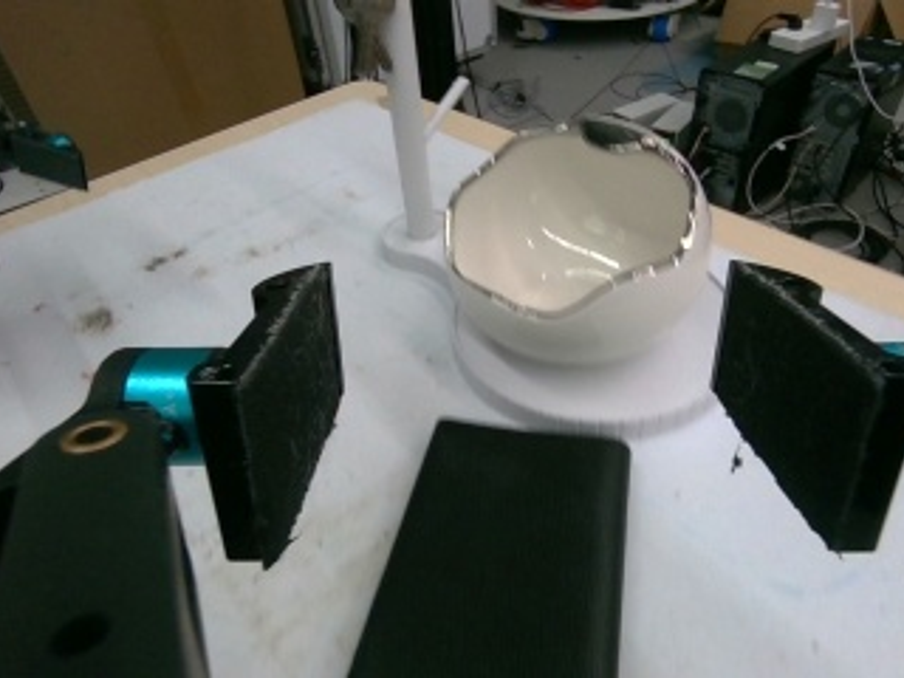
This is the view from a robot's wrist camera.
the white egg-shaped bowl measured width (cm)	12.4
the white egg-shaped bowl camera range (cm)	36.0
